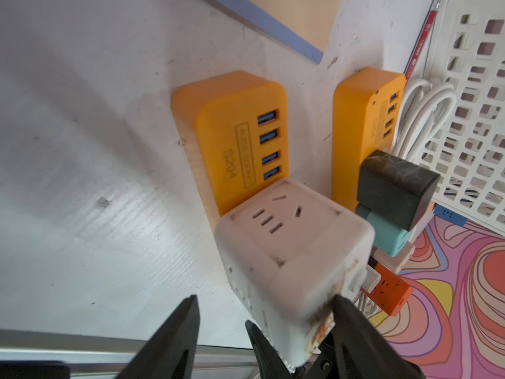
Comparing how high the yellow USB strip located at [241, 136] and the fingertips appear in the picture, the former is higher.
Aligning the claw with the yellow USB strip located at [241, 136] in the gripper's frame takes 11 mm to the left and 61 mm up.
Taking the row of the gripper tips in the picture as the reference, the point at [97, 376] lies below it.
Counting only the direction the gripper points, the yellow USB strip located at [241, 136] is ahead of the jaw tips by 40 mm.
